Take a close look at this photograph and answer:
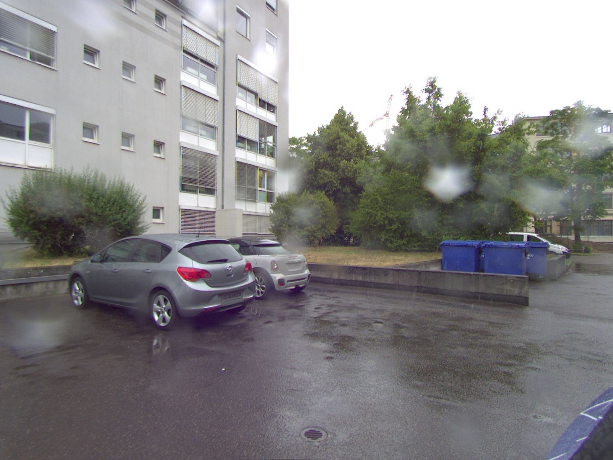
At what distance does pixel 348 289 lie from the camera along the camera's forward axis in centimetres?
960

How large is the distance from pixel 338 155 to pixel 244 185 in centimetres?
1456

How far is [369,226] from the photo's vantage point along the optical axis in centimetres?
1931

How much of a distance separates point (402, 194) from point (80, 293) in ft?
45.9

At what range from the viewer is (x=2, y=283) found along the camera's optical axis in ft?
25.7

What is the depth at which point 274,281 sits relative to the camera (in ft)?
28.1

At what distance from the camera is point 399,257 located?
48.4 ft

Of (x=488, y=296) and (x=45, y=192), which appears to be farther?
(x=45, y=192)

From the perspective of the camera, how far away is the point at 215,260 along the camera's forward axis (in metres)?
6.06

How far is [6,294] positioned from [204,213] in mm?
14078

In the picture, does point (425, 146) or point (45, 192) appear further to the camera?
point (425, 146)

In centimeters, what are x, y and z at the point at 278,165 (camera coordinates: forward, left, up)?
(2683, 200, 441)

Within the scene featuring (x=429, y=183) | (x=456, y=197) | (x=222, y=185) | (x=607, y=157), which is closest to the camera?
(x=456, y=197)

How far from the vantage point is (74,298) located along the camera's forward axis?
744cm

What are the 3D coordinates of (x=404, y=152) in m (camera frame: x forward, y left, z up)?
(18.85, -4.79, 3.64)

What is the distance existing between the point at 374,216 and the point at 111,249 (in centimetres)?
1393

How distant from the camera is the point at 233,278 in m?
6.32

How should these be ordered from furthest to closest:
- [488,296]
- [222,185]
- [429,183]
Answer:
[222,185] > [429,183] > [488,296]

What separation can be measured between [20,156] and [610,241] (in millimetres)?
77093

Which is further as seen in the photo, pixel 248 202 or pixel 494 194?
pixel 248 202

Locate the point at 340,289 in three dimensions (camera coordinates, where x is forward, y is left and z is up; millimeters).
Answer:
(9739, -864, -1466)

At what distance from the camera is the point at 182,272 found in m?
5.85

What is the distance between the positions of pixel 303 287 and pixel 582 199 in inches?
1514
